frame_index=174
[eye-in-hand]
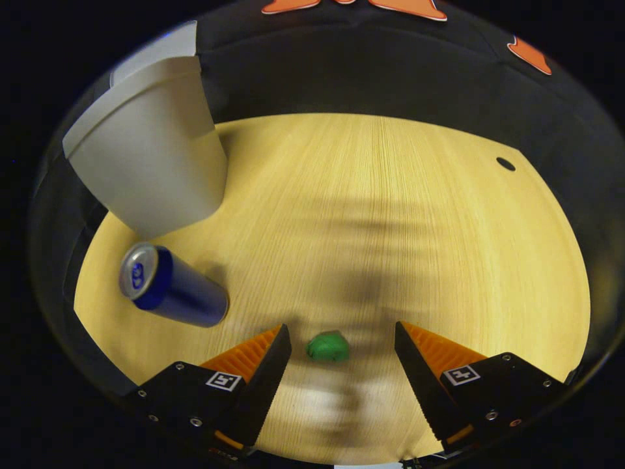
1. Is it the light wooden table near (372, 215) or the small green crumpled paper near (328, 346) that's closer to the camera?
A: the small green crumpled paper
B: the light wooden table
A: the small green crumpled paper
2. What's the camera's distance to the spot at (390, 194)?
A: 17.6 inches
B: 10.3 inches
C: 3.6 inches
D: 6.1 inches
B: 10.3 inches
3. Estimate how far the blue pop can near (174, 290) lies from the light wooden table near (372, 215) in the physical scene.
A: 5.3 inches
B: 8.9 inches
B: 8.9 inches
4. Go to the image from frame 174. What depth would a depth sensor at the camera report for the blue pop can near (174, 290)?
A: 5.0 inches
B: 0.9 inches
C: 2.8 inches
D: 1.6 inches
A: 5.0 inches
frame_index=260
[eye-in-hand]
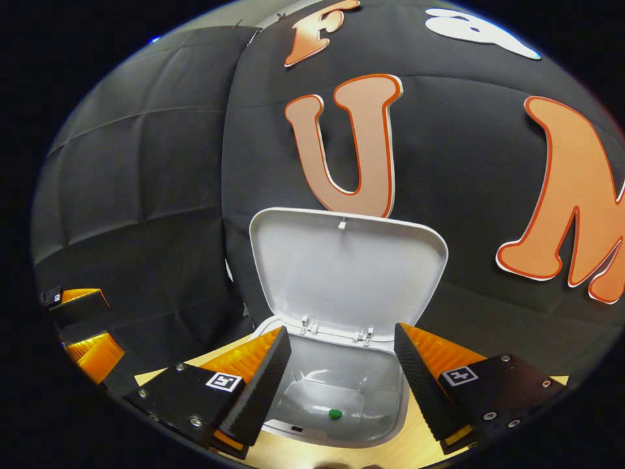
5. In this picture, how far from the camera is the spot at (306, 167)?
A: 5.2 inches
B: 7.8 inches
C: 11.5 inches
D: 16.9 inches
D: 16.9 inches
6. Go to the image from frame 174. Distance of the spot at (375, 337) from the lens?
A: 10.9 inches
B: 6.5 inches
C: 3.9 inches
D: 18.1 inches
B: 6.5 inches
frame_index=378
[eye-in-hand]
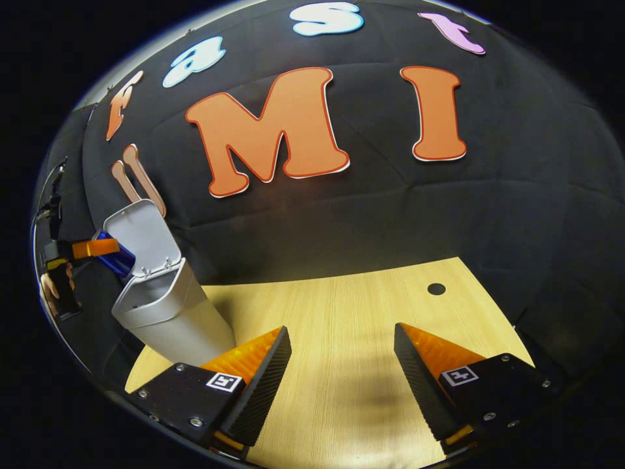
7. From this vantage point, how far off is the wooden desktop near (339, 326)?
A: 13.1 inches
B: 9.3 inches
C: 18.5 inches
C: 18.5 inches
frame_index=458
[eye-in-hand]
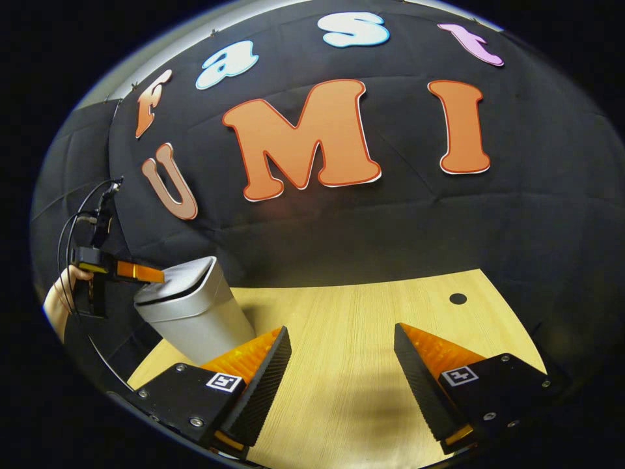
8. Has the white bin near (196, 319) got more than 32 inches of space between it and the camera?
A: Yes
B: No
B: No
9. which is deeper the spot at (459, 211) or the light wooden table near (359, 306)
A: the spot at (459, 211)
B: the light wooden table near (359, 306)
B: the light wooden table near (359, 306)
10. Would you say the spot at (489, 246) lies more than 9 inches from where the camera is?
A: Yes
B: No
A: Yes
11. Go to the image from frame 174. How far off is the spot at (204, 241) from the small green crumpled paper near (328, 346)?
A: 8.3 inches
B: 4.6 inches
A: 8.3 inches
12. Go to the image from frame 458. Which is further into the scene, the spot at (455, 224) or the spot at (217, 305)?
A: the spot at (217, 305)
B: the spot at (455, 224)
B: the spot at (455, 224)
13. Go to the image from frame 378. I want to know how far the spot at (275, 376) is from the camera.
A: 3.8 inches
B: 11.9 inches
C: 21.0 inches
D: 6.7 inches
A: 3.8 inches
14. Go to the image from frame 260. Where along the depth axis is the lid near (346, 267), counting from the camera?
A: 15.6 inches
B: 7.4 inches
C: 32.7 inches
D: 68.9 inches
B: 7.4 inches
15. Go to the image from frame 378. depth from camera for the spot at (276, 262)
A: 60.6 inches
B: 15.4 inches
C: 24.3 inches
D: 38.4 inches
C: 24.3 inches
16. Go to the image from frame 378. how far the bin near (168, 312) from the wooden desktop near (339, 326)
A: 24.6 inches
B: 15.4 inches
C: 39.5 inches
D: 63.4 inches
B: 15.4 inches
